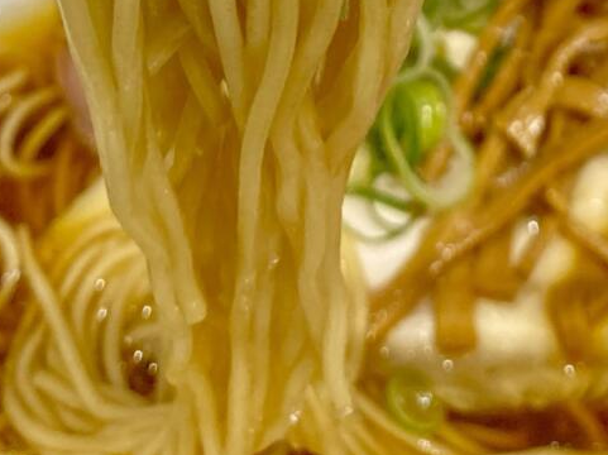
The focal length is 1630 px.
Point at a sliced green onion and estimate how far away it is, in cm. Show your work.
Location: (412, 119)
Endpoints: (396, 167), (430, 73)
Apparent span = sqrt((430 - 396)**2 + (167 - 73)**2) = 100 px
Physical span ~ 1.6 cm
Distance from the camera = focal length * physical span / apparent span = 1630 * 1.6 / 100 = 26.1 cm
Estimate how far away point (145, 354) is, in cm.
25.3
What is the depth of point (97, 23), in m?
0.20
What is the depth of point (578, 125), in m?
0.26
